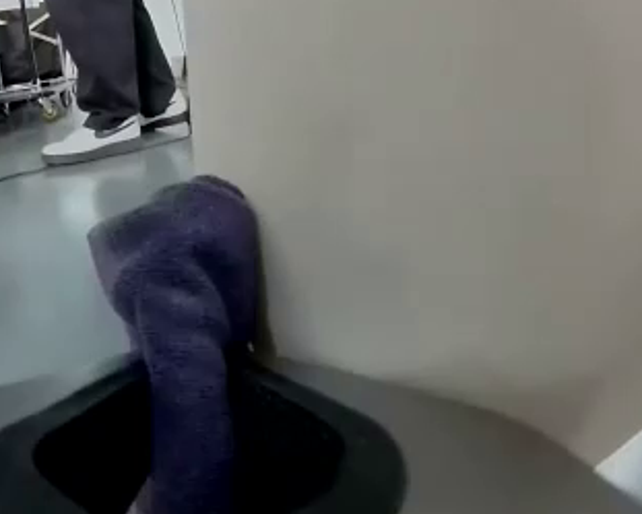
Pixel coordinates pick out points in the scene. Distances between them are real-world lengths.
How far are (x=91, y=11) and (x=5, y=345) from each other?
759 mm

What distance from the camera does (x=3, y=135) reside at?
0.814m

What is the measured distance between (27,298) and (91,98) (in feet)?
2.023

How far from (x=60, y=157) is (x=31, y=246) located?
0.429 meters

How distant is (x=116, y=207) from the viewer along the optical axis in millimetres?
489

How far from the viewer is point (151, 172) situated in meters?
0.655

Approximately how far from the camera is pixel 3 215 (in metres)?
0.383

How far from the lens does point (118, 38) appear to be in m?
0.532

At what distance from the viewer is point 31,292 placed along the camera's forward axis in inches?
10.94

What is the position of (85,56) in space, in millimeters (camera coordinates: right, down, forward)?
(-540, -493, 508)

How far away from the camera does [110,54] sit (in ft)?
1.773

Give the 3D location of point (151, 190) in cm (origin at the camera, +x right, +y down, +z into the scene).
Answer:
(-34.5, -13.4, 57.2)

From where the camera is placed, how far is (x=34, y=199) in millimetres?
452

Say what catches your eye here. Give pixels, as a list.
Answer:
- cream plastic lidded trash bin (521, 52)
- dark purple terry cloth (180, 343)
